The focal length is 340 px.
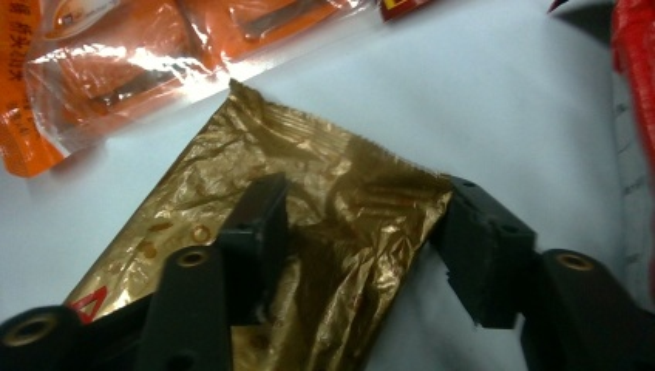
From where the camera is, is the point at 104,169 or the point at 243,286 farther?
the point at 104,169

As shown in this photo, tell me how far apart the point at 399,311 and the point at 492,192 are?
50mm

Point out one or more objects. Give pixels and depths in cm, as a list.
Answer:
- crinkled foil (195, 195): 10.7 cm

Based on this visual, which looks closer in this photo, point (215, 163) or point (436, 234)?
point (436, 234)

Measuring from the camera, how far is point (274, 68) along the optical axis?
14.9 centimetres

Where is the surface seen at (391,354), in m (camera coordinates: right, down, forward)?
(0.019, 0.051, 0.100)

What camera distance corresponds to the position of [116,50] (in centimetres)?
14.3

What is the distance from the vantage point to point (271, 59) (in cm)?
14.8

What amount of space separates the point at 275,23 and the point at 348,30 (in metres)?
0.032

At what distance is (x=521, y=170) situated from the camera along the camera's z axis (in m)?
0.113

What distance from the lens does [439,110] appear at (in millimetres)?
126

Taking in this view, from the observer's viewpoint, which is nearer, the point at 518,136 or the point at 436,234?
the point at 436,234

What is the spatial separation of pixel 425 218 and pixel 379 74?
0.080 meters

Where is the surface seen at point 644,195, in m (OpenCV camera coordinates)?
(0.082, 0.003, 0.086)

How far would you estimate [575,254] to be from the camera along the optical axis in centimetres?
6.7

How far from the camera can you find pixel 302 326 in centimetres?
8.0

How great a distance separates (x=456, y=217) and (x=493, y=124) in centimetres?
5.8

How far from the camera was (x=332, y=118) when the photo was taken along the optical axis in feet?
0.440
